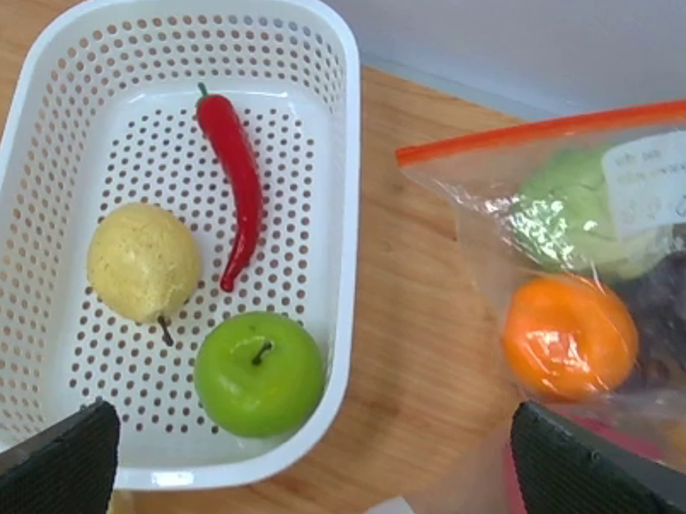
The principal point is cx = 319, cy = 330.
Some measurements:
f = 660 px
> If the camera's axes are x right, y up, z backward, what are the coordinates of the red chili pepper relative to the camera, in centimetres?
-8.2, 16.8, -51.8
